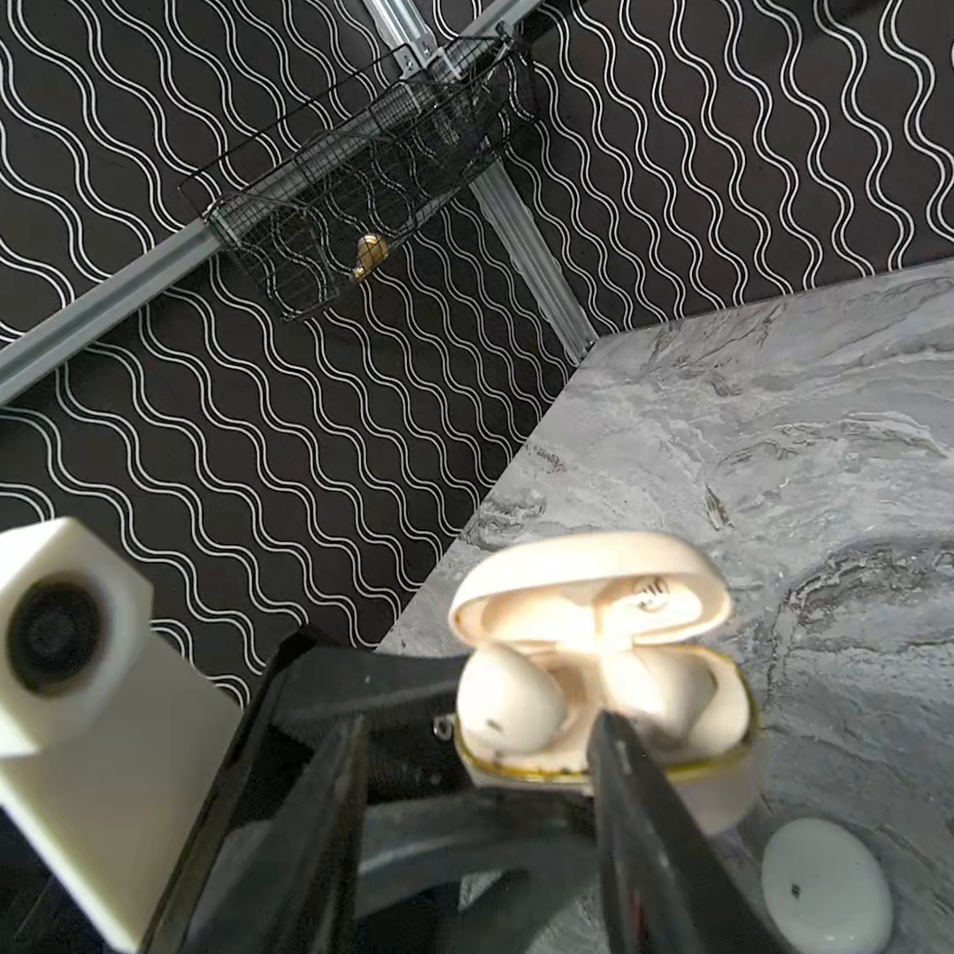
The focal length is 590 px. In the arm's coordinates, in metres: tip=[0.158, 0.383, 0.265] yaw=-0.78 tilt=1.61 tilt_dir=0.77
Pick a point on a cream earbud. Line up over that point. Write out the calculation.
Cream earbud: pixel (506, 707)
Going straight down, the gripper lands at: (524, 810)
Error right in the image ≈ 0.005 m (as if seen from straight overhead; perspective puts the point's pixel left of the landing spot)
Error up in the image ≈ 0.008 m
Image right, in the arm's axes = (cos(yaw), sin(yaw)) = (cos(-0.78), sin(-0.78)) = (0.711, -0.703)
Image up, in the arm's axes = (-sin(yaw), cos(yaw)) = (0.703, 0.711)
Move = error right × image right + error up × image up = 0.005 × (0.711, -0.703) + 0.008 × (0.703, 0.711) = (0.009, 0.002) m
Target = tip + move = (0.158, 0.383) + (0.009, 0.002) = (0.167, 0.385) m
Length of the move = √(0.009² + 0.002²) = 0.009 m
Lined up before the move (within 0.02 m)? 0.009 < 0.02, so yes
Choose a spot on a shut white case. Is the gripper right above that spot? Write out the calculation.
Shut white case: pixel (823, 893)
Going straight down, the gripper lands at: (524, 810)
Error right in the image ≈ 0.019 m
Error up in the image ≈ 0.082 m (as if seen from straight overhead; perspective puts the point's pixel below the landing spot)
Image right, in the arm's axes = (cos(yaw), sin(yaw)) = (cos(-0.78), sin(-0.78)) = (0.711, -0.703)
Image up, in the arm's axes = (-sin(yaw), cos(yaw)) = (0.703, 0.711)
Move = error right × image right + error up × image up = 0.019 × (0.711, -0.703) + 0.082 × (0.703, 0.711) = (0.071, 0.045) m
Target = tip + move = (0.158, 0.383) + (0.071, 0.045) = (0.229, 0.428) m
Length of the move = √(0.071² + 0.045²) = 0.084 m
Lined up (within 0.02 m)? 0.084 ≥ 0.02, so no
